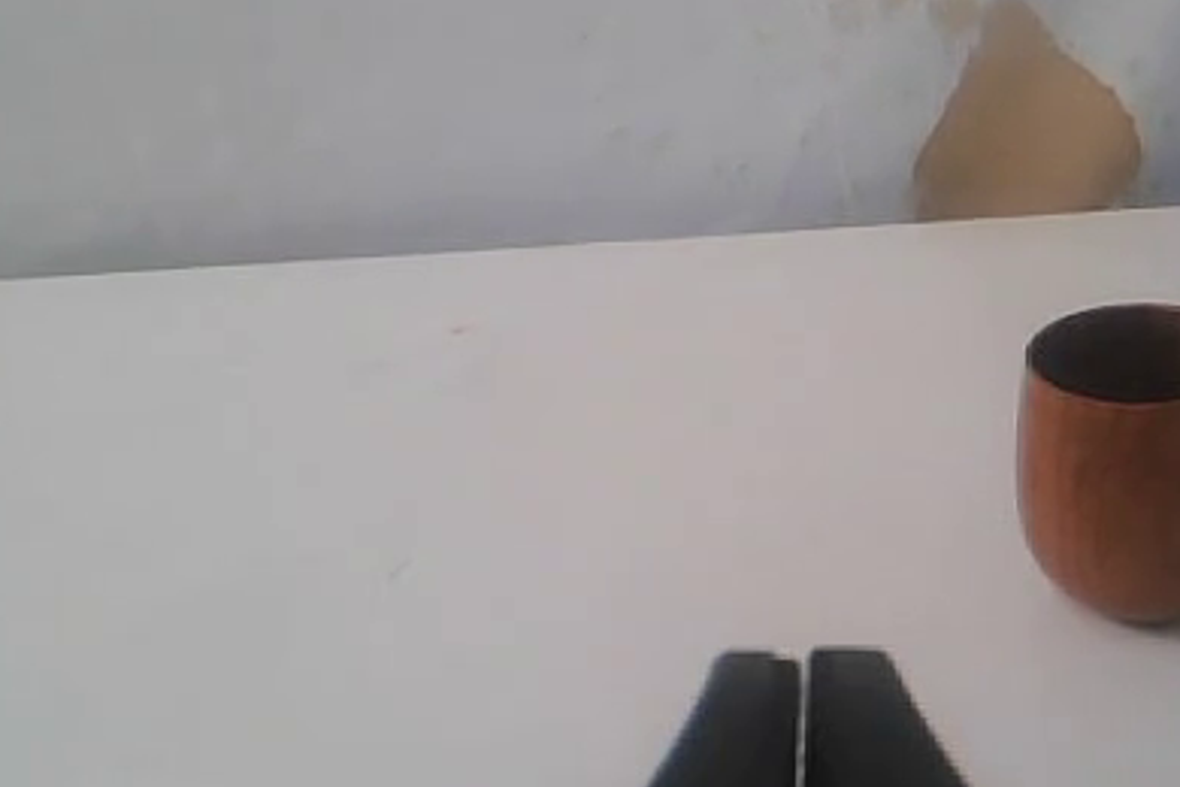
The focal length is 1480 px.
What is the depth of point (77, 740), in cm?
44.1
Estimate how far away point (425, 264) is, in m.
0.761
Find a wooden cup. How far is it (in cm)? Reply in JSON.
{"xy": [1145, 458], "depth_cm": 40.0}
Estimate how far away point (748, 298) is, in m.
0.680
